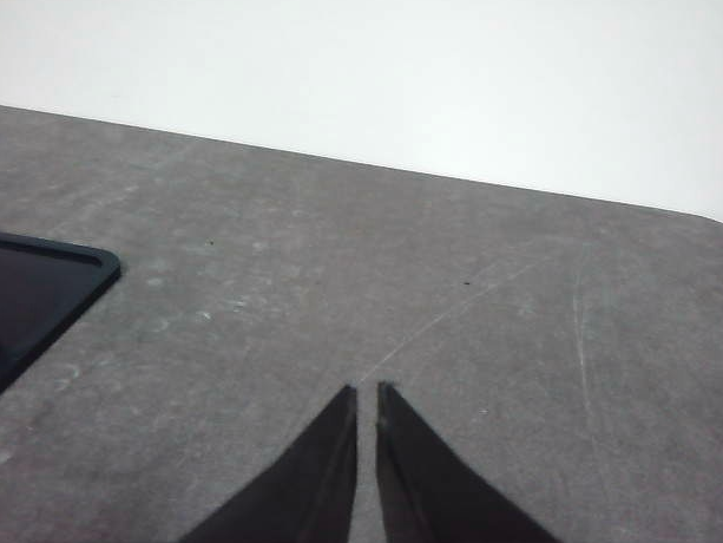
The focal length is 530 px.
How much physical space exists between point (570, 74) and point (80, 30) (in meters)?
0.61

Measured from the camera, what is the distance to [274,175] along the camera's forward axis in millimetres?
641

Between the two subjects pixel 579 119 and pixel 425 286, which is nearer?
pixel 425 286

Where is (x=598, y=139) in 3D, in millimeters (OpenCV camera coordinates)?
(304, -169, 685)

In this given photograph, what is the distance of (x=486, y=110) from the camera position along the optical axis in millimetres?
678

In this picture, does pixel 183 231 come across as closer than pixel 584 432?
No

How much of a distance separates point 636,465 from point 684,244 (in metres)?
0.41

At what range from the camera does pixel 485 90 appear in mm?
667

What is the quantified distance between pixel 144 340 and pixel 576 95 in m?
0.58

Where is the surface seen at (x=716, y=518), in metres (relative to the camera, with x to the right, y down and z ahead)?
(0.188, 0.131, 0.280)

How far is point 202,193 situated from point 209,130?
189mm

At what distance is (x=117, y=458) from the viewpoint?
0.27 meters

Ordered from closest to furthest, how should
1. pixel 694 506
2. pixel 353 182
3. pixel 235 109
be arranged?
pixel 694 506
pixel 353 182
pixel 235 109

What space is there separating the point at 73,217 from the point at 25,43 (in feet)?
1.18

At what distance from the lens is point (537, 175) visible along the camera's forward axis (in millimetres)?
713

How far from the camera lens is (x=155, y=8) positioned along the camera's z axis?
652mm

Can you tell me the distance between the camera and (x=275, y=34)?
65.5cm

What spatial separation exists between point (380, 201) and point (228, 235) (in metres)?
0.20

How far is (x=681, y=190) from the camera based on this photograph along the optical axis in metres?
0.71

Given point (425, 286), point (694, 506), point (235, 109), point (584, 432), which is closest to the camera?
point (694, 506)

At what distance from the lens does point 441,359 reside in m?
0.37

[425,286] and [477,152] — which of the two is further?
[477,152]

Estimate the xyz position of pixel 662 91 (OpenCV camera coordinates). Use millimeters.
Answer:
(367, -220, 652)
